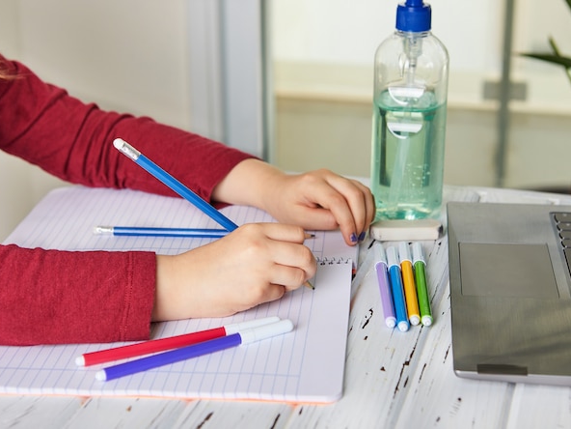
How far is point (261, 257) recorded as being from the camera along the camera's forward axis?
28.2 inches

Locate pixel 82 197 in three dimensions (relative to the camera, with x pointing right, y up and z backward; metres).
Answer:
(-0.24, 0.02, -0.98)

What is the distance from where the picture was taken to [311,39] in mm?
1823

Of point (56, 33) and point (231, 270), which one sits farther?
point (56, 33)

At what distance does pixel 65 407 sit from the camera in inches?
24.4

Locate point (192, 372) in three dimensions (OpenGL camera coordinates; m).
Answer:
(-0.07, -0.12, -0.64)

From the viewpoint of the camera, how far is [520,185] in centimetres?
190

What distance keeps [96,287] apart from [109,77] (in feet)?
3.24

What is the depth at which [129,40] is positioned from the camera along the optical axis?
1.64 meters

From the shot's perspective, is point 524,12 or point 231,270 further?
point 524,12

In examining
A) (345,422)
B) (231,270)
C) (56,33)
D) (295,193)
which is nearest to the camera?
(345,422)

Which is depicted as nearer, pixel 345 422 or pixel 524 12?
pixel 345 422

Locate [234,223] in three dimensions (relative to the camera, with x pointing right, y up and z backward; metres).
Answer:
(-0.05, -0.01, -0.85)

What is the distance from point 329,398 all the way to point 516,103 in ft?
4.38

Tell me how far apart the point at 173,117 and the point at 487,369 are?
4.13 feet

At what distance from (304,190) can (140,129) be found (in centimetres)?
25

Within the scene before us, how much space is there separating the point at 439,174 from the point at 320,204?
5.6 inches

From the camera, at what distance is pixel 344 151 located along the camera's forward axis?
1.93 m

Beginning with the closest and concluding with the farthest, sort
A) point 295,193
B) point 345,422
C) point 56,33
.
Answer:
point 345,422
point 295,193
point 56,33

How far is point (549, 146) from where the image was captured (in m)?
1.84

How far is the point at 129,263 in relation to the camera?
725 millimetres

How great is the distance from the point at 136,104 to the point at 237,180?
83cm

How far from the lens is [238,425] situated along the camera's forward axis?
59cm
